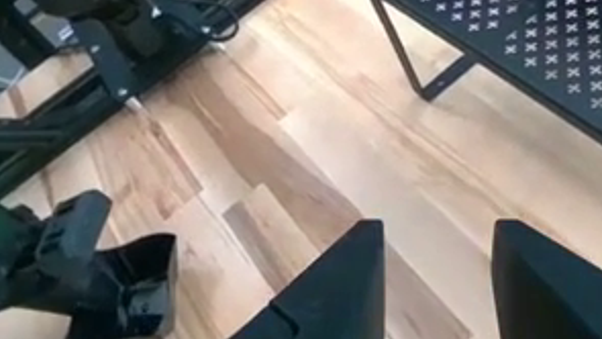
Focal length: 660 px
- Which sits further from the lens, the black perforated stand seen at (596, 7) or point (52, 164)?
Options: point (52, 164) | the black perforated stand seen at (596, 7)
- point (52, 164)
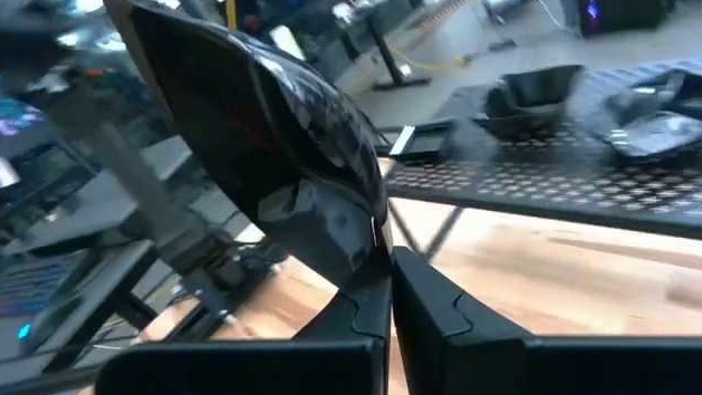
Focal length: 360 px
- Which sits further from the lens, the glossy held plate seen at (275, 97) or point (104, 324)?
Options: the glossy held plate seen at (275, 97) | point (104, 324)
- point (104, 324)
